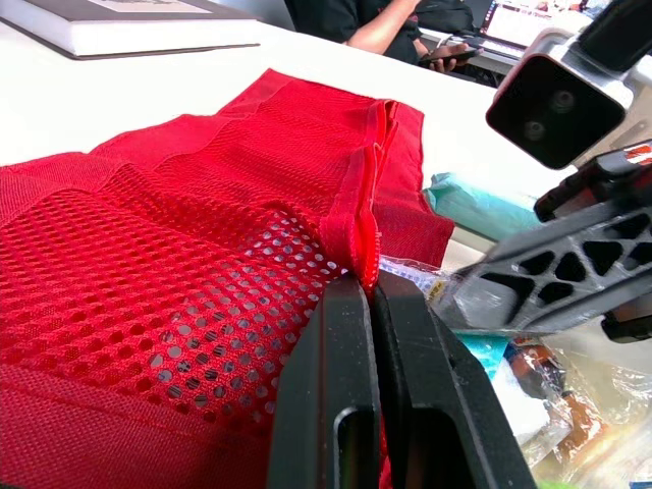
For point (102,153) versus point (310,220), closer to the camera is point (310,220).
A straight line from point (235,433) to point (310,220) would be 7 centimetres long.
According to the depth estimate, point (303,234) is 13 centimetres from the camera.
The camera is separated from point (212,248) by 13 centimetres.
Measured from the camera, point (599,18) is 13 centimetres away.
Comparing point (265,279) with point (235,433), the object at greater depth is point (265,279).
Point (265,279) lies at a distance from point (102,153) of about 13 centimetres.
